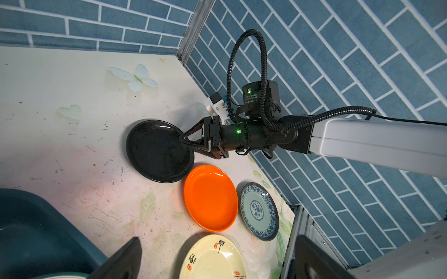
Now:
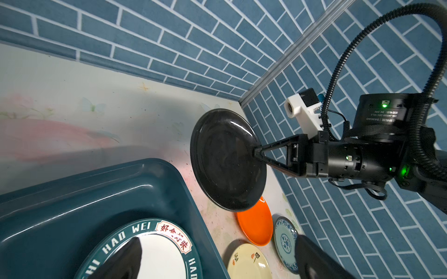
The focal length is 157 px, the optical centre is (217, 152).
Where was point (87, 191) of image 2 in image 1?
out of view
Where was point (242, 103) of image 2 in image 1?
[182, 57]
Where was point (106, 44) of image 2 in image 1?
out of view
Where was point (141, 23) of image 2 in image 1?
out of view
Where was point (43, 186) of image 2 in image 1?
out of view
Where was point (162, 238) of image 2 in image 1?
out of view
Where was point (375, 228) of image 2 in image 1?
[344, 166]
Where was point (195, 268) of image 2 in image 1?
out of view
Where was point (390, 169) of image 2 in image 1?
moved
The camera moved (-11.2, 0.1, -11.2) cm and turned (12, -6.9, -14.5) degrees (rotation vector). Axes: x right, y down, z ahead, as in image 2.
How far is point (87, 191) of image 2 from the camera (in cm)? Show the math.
In image 1: out of view, so can't triangulate
Depth ≈ 23.4 cm
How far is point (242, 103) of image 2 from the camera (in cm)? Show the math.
In image 1: (182, 57)
Lens distortion: small, but non-square pixels can throw off triangulation
Depth ≈ 81.1 cm
